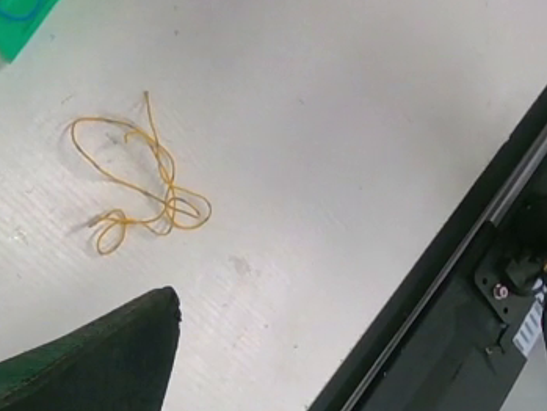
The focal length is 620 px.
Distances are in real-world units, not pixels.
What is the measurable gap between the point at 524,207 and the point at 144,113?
36.0 centimetres

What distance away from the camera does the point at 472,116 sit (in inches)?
22.07

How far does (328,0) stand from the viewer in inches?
19.30

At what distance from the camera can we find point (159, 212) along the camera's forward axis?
41.5 cm

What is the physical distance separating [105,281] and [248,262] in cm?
9.7

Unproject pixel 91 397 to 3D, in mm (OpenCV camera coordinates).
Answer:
(-30, 32, 107)

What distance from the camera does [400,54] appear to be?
0.52m

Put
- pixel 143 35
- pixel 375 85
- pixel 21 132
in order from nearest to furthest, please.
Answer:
pixel 21 132 → pixel 143 35 → pixel 375 85

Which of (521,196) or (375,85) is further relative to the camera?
(521,196)

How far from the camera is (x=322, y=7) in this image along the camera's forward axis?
19.15 inches

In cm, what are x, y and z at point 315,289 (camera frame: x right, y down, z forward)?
(3.3, 6.4, 46.8)

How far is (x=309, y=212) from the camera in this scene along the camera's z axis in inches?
18.45

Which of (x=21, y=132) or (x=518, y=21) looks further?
(x=518, y=21)

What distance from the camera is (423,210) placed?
1.721ft

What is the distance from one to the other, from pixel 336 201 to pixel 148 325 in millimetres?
357

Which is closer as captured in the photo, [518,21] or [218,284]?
[218,284]

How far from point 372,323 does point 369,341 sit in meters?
0.01

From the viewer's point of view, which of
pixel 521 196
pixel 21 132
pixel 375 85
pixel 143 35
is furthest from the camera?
pixel 521 196

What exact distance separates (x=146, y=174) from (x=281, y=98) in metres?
0.12

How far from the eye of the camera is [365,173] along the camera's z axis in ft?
1.63

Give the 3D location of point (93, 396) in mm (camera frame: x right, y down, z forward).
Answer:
(-30, 32, 108)

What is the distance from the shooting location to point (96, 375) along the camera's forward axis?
109 millimetres

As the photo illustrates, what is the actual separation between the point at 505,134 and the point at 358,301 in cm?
23.7
